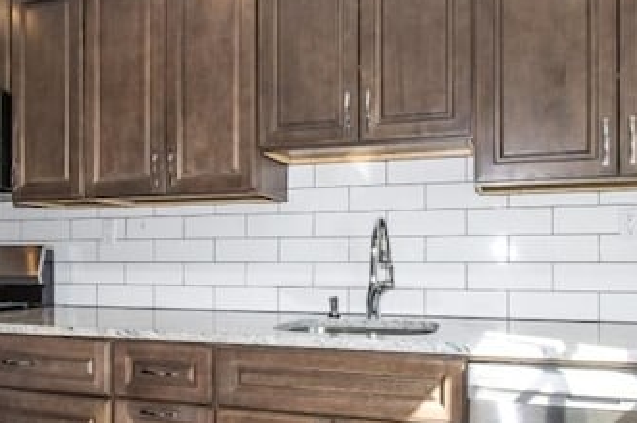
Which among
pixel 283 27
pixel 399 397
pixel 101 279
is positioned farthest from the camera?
pixel 101 279

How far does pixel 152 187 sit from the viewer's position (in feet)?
8.20

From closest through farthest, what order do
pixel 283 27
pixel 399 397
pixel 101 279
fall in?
pixel 399 397 < pixel 283 27 < pixel 101 279

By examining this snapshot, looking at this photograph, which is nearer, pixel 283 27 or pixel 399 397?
pixel 399 397

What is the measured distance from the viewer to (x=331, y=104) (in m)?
2.28

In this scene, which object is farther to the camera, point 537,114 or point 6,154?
point 6,154

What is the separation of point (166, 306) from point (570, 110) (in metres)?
1.82

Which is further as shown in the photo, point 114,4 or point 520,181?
point 114,4

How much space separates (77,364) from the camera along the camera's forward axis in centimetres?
222

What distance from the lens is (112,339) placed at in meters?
2.19

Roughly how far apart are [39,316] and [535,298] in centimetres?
192

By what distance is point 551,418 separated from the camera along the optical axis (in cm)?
168

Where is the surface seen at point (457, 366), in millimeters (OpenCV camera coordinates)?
(388, 435, 1800)

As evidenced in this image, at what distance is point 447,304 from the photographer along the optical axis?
2466 mm

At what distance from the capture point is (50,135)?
2.65m

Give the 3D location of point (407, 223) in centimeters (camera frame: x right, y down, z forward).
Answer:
(34, 5, 253)

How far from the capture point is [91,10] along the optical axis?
2634mm

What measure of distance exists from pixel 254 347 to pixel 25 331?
0.88 metres

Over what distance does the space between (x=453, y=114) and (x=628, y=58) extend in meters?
0.53

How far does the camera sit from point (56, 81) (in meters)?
2.66

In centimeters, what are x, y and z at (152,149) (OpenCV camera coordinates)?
(-63, -23, 251)

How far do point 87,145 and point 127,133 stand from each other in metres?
0.19

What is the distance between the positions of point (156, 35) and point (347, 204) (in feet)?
3.18
